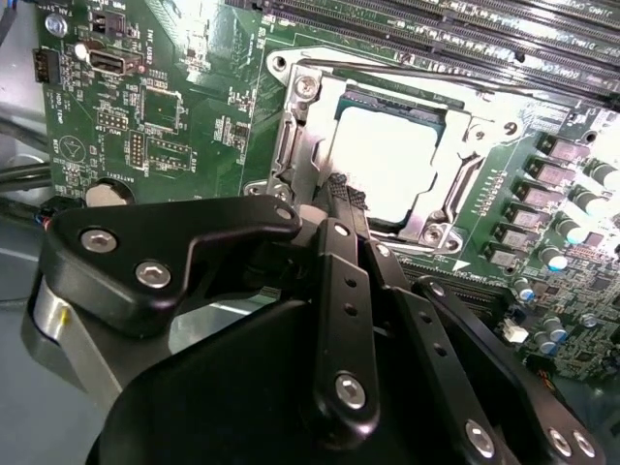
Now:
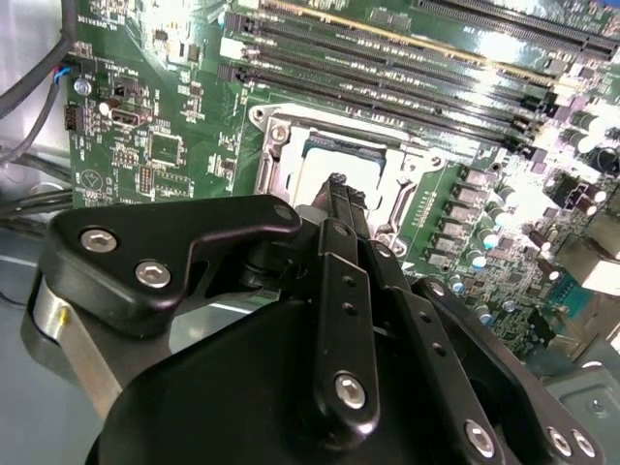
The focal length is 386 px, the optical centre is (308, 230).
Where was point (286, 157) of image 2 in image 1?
[314, 119]
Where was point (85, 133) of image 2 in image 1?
[63, 87]
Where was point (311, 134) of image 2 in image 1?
[348, 88]
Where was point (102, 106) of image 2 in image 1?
[78, 47]
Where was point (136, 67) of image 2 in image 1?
[123, 0]
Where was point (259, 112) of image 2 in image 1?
[280, 60]
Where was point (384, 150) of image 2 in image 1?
[443, 112]
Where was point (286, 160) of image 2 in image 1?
[313, 123]
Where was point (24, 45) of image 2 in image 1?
out of view
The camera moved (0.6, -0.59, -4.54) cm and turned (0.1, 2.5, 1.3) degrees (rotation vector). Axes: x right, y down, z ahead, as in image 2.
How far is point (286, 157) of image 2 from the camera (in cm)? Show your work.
Same point in image 1: (314, 119)
Lens distortion: small
Corrected for the turn = (314, 119) rotated by (-0.1, -2.5, -1.3) degrees = (295, 120)
Parallax in y = 120 - 157 = -37 px
Pixels from centre = 120 - 230 = -110 px
Depth = (focal length * move down - pixels from centre * move ahead) / parallax = (386 * (-0.59) - (-110) * (-4.54)) / (-37) = (-227.74 - 499.4) / (-37) = -727.14 / (-37) = 19.7 cm
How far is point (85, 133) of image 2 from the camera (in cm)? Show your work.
Same point in image 1: (63, 87)
Lens distortion: small
Corrected for the turn = (63, 87) rotated by (-0.1, -2.5, -1.3) degrees = (36, 89)
Parallax in x = 36 - 85 = -49 px
Pixels from centre = 36 - 308 = -272 px
Depth = (focal length * move right - pixels from centre * move ahead) / parallax = (386 * 0.6 - (-272) * (-4.54)) / (-49) = (231.6 - 1234.88) / (-49) = -1003.28 / (-49) = 20.5 cm
